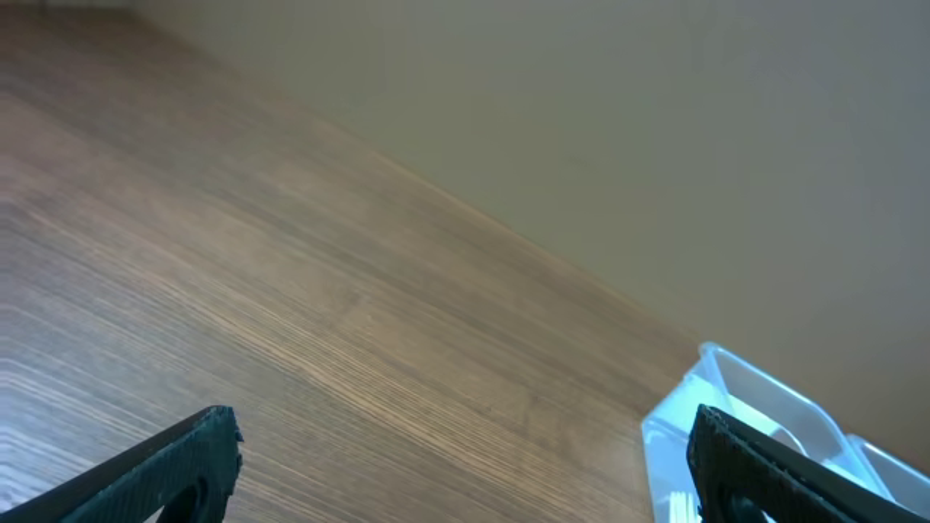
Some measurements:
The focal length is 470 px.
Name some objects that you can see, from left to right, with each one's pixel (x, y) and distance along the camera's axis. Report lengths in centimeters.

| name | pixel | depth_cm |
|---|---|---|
| clear plastic container | [721, 379] | 35.3 |
| clear plastic container | [906, 485] | 39.7 |

